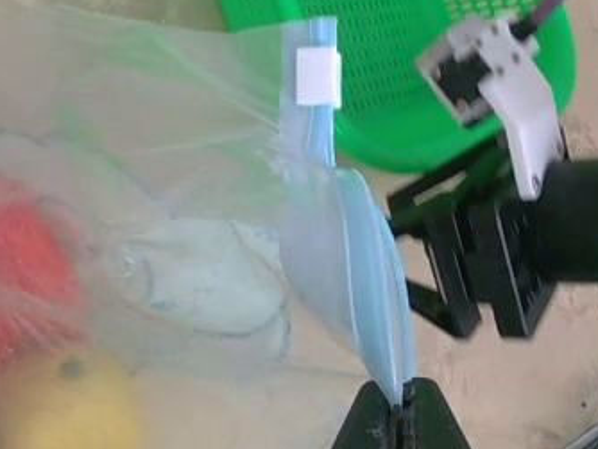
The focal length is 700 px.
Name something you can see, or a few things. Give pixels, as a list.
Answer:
- zipper [362, 285]

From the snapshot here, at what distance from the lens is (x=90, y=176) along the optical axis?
29.8 cm

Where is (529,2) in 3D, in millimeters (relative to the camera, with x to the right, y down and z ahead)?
(171, -166, 494)

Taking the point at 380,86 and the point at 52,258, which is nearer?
the point at 52,258

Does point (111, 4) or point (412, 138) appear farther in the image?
point (412, 138)

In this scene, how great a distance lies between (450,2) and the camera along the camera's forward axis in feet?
1.760

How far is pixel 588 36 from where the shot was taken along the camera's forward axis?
2.302 ft

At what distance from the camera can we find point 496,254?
10.91 inches

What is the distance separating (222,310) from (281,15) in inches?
5.72

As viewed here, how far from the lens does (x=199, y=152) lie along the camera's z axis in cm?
29.8

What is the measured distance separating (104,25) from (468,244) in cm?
21.5

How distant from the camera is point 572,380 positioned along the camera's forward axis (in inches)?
22.93

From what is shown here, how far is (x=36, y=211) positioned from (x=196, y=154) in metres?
0.065

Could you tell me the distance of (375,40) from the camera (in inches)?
19.72

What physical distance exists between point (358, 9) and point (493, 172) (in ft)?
0.806

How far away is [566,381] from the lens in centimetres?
57.9

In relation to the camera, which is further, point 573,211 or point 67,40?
point 67,40

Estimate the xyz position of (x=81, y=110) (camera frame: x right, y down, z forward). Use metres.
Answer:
(-0.095, -0.051, 0.319)
